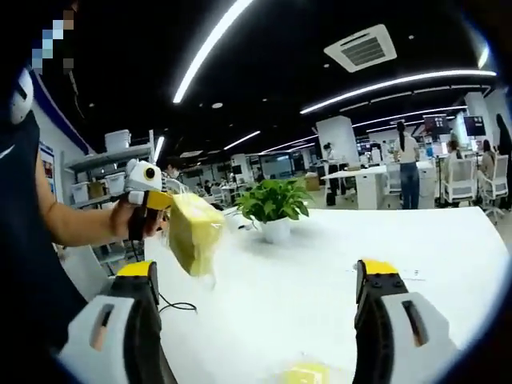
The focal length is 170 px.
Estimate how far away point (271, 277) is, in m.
0.530
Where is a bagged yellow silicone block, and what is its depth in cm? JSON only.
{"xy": [196, 224], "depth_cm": 15.6}
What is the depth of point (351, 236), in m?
0.665
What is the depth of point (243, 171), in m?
5.531
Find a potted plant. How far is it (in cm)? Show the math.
Location: (274, 202)
Edge pixels: (259, 221), (298, 185)
Span in pixels = √((298 − 259)² + (221 − 185)²) = 53 px
Actual span ≈ 25.0 cm
Depth = focal length × actual span / span in pixels = 170 × 25.0 / 53 = 80.2 cm
